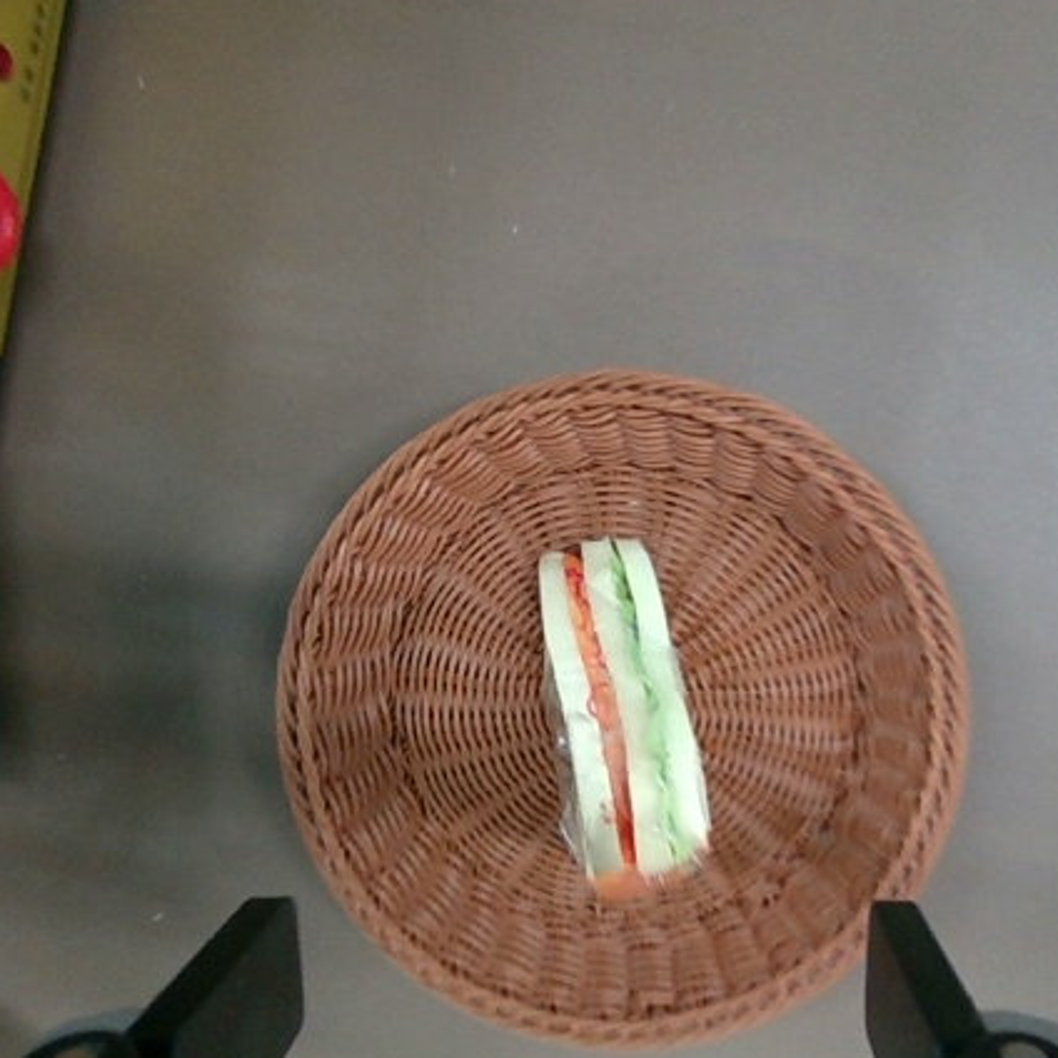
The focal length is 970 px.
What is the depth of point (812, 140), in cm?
42.9
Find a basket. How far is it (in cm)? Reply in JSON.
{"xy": [395, 742], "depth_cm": 46.0}
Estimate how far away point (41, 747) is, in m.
0.472
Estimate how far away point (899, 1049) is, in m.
0.126
